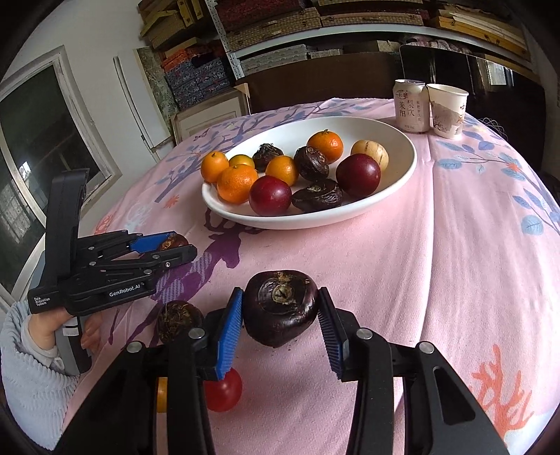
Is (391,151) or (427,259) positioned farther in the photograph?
(391,151)

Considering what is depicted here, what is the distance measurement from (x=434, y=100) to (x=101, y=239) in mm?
489

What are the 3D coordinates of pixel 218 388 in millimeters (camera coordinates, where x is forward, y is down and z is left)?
(96, 84, 35)

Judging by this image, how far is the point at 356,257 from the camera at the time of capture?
0.524ft

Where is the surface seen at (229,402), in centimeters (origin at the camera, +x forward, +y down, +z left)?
(9.5, 9.4, 3.0)

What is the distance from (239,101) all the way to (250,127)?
774 millimetres

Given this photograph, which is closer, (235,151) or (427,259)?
(427,259)

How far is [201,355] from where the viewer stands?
0.217ft

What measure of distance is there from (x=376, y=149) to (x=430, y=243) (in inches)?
4.03

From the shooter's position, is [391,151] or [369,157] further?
[391,151]

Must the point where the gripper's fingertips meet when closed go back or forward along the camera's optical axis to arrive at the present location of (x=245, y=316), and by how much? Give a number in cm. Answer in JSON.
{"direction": "back", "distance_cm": 1.9}

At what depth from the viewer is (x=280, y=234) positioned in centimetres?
20.1

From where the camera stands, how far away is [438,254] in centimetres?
13.4

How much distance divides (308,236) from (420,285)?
10.4cm

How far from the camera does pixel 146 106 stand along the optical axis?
3.562ft

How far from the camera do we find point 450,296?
109 millimetres

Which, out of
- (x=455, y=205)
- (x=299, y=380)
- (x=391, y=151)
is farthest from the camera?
(x=391, y=151)

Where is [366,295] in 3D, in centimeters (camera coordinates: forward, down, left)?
(13.5, 3.9, -5.8)

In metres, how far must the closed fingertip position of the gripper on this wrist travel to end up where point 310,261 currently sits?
0.051

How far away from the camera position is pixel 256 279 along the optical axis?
12.2 centimetres

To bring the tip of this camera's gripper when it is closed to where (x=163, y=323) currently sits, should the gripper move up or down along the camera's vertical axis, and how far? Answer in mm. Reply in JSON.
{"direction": "down", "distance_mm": 28}

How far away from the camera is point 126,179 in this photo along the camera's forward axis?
43.50 inches

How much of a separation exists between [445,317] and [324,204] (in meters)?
0.125

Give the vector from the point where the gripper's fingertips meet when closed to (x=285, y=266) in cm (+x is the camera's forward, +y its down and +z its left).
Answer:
(4.5, -1.4, -0.2)

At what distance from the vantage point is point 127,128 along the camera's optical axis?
1.020 meters

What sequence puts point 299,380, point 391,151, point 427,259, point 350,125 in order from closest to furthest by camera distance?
point 299,380 → point 427,259 → point 391,151 → point 350,125

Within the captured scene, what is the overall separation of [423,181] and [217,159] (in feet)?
0.764
